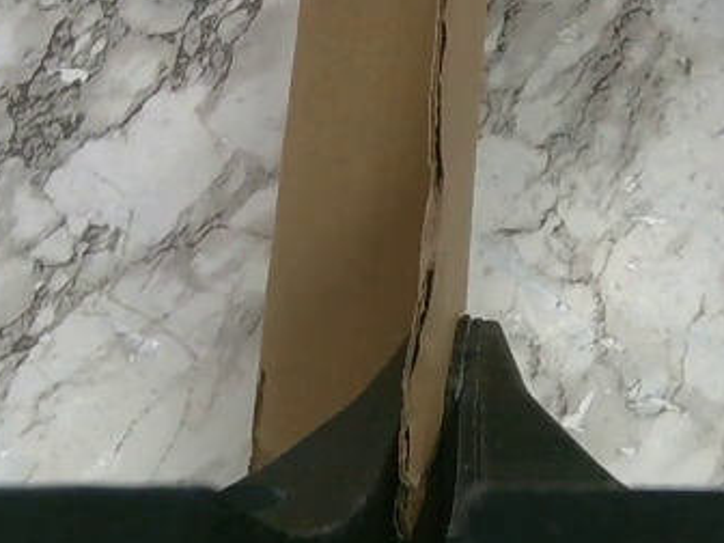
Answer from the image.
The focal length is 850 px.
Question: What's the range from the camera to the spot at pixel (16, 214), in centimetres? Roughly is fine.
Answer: About 30cm.

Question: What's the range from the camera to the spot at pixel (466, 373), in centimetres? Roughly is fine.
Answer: I'd estimate 11cm.

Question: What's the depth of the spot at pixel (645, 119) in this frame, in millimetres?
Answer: I'd estimate 346mm.

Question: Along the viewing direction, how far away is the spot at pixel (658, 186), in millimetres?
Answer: I'd estimate 344mm.

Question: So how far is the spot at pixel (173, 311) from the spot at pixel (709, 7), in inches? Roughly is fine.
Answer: About 10in.

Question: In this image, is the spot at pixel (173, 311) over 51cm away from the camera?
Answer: no

